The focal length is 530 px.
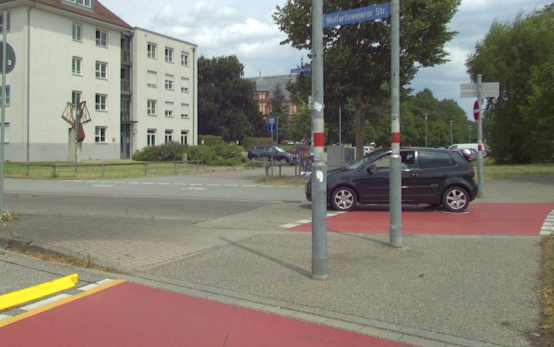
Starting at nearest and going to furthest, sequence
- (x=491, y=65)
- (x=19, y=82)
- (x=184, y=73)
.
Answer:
(x=19, y=82), (x=491, y=65), (x=184, y=73)

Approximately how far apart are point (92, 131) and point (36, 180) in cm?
2037

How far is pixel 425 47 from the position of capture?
21.2 metres

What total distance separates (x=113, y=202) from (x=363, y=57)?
520 inches

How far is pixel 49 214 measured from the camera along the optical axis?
10.9m

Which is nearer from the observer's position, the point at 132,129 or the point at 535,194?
the point at 535,194

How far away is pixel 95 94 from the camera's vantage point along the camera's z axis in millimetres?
42235

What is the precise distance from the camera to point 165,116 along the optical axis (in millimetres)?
51430

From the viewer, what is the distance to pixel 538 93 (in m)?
33.7

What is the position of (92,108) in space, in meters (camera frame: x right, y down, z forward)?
(-15.38, -5.25, 41.89)

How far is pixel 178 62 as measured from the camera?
175 feet

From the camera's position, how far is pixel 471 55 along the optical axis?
138 ft

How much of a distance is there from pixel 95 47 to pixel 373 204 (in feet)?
118

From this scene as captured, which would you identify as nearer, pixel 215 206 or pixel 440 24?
pixel 215 206

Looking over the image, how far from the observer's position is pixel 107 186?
2015 centimetres

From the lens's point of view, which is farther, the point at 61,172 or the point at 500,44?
the point at 500,44

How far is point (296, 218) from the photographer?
435 inches

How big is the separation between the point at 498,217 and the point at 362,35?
1147 cm

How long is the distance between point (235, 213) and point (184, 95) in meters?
44.3

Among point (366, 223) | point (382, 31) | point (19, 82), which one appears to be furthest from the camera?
point (19, 82)

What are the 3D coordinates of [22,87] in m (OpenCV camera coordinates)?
(-18.27, -5.91, 35.42)

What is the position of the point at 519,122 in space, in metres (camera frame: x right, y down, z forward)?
(16.89, -3.64, 40.21)

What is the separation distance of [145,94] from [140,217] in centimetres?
3979
